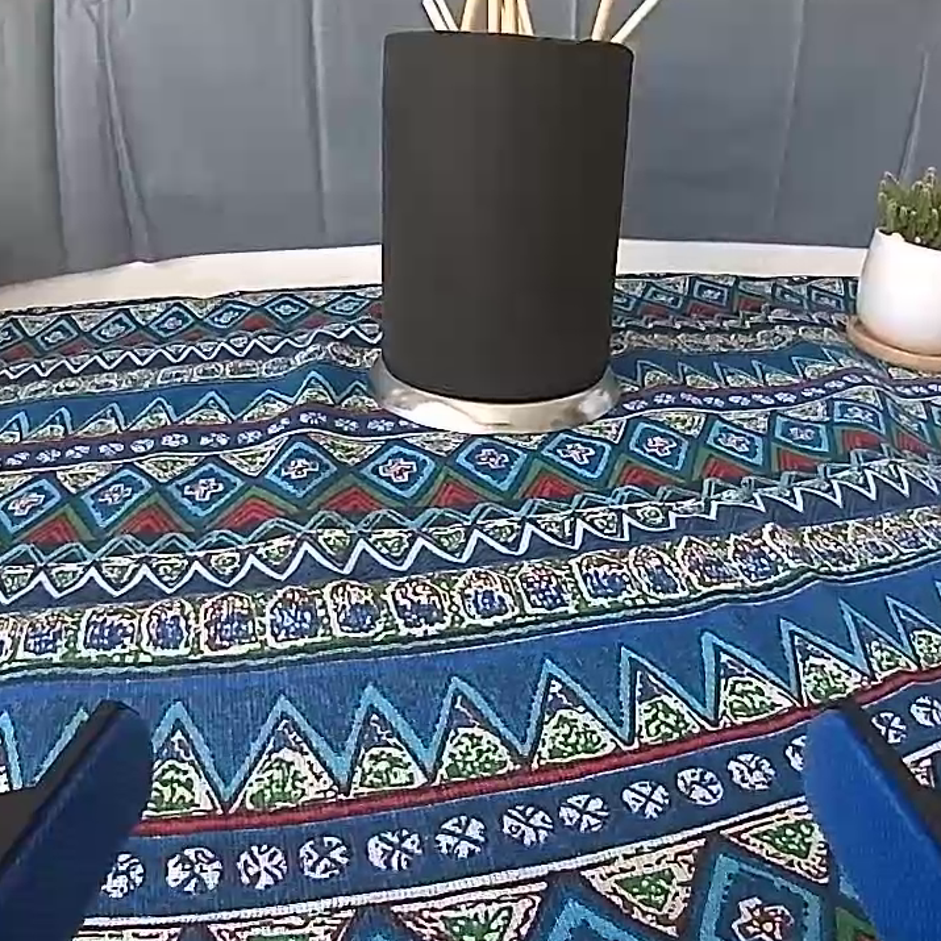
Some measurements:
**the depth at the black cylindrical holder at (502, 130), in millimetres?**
The black cylindrical holder at (502, 130) is at a depth of 290 mm.

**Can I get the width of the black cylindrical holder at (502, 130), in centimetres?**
Edge to edge, the black cylindrical holder at (502, 130) spans 10.1 cm.

